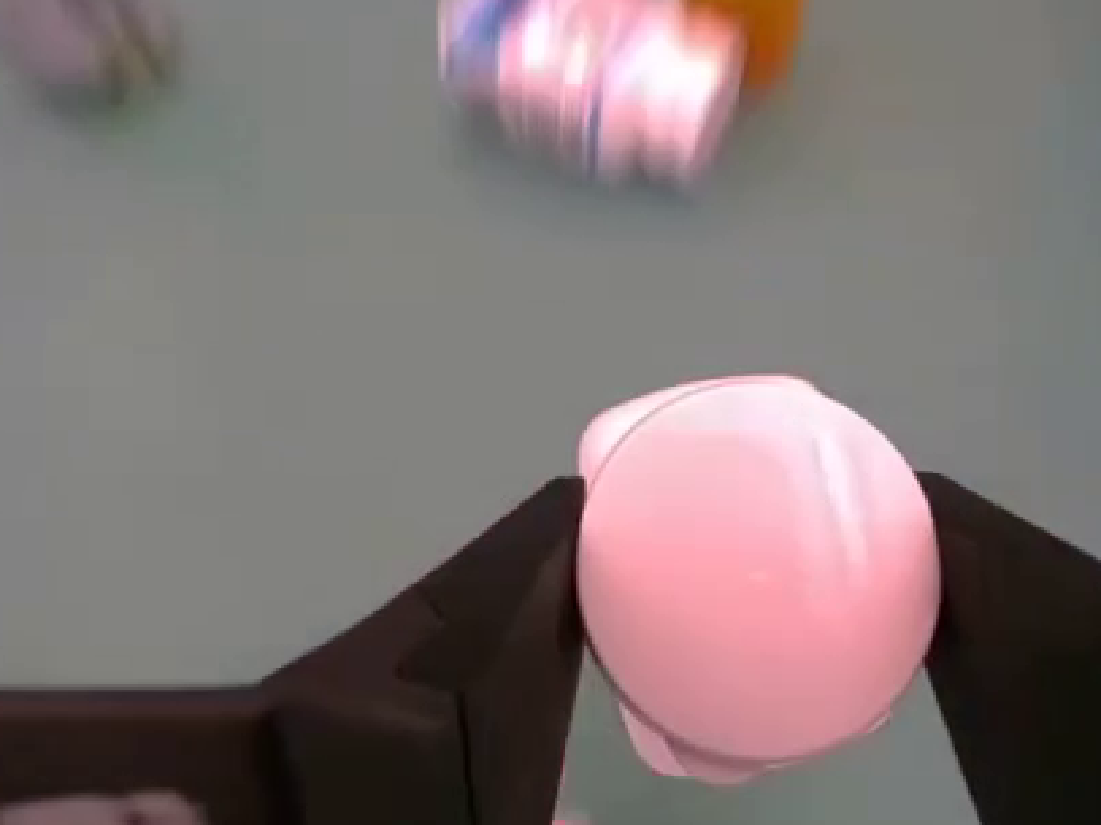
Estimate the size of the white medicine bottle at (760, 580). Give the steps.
True span: about 3.9 cm
Opposite edges: (710, 380), (805, 758)
Apparent span = sqrt((805 - 710)^2 + (758 - 380)^2) = 390 px
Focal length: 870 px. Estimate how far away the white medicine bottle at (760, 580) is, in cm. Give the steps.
Depth = focal length * true span / apparent span = 870 * 3.9 / 390 = 8.7 cm
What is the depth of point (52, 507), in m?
0.232
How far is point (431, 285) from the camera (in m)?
0.259
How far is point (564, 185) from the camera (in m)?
0.273
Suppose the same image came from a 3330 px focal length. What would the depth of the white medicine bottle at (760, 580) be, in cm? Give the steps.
Depth = focal length * true span / apparent span = 3330 * 3.9 / 390 = 33.3 cm
